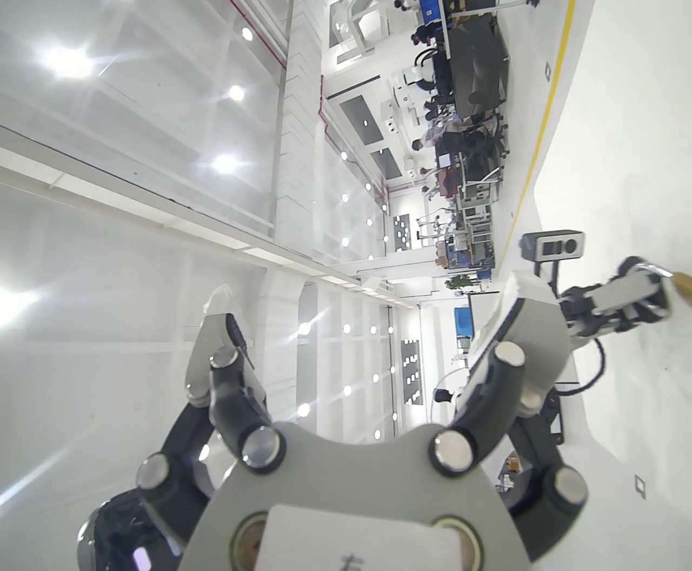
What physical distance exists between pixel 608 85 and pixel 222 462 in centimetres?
471.1

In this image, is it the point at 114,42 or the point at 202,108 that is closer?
the point at 114,42

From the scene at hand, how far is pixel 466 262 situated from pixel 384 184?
3859 millimetres

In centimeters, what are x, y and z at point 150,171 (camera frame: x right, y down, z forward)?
(-218.8, -110.7, 272.6)

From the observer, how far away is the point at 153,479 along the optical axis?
0.228 ft

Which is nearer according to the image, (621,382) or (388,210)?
(621,382)

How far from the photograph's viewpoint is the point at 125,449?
2.312 m

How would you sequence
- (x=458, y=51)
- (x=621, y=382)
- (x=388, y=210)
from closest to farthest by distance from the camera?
(x=621, y=382) < (x=458, y=51) < (x=388, y=210)

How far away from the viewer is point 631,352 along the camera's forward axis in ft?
1.149

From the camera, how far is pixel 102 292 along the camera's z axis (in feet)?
7.743

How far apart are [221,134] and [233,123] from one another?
0.417 m

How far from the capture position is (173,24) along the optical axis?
3.053m

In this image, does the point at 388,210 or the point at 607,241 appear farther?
the point at 388,210

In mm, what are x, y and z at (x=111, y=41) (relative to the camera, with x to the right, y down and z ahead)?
(-2503, -2412, 2353)

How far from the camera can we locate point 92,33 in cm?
217.2

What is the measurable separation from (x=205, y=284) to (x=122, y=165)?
157.4 centimetres

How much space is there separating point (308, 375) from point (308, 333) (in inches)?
29.98

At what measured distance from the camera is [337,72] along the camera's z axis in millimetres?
5810

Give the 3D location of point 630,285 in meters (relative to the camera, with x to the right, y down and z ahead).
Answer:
(0.293, 0.015, 0.250)

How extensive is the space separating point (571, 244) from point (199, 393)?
1.372ft

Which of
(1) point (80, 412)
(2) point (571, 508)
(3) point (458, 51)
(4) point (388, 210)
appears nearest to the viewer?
(2) point (571, 508)

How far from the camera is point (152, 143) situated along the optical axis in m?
2.875

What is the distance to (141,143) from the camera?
2759 mm
